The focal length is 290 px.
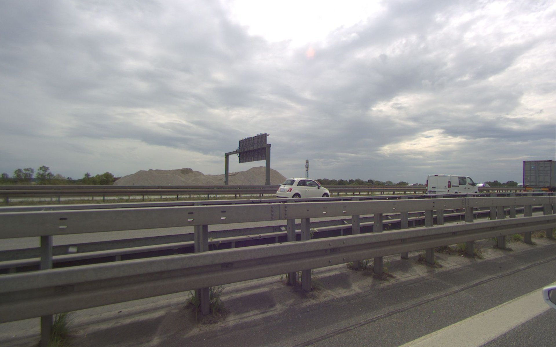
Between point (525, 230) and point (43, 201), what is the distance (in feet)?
65.6

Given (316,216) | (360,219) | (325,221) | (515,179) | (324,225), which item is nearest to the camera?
(316,216)

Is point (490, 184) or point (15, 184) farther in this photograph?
point (490, 184)

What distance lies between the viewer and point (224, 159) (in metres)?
56.6

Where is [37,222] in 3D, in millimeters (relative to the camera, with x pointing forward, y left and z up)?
(8547, 7271, -1342)

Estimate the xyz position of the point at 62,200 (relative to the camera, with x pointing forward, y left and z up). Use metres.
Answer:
(15.04, 11.45, -1.28)

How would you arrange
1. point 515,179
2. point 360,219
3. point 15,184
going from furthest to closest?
point 515,179, point 15,184, point 360,219

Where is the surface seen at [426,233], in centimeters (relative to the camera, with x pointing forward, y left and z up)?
(434, -223, -85)

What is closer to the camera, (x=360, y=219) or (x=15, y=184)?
(x=360, y=219)

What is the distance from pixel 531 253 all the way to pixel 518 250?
25 cm

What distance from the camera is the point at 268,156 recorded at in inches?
1732

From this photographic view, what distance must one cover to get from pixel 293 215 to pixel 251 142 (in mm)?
46333

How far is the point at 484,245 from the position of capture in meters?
6.58

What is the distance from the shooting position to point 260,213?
10.4 ft

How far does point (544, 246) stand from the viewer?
6.71 m

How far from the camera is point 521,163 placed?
32264mm

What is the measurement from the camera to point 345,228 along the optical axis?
4.93 meters

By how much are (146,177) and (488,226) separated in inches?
3113

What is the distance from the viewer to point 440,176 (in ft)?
66.0

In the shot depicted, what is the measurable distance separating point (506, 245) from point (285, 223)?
586 centimetres

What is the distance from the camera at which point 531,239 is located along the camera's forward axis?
735 centimetres

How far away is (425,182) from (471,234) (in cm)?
1734
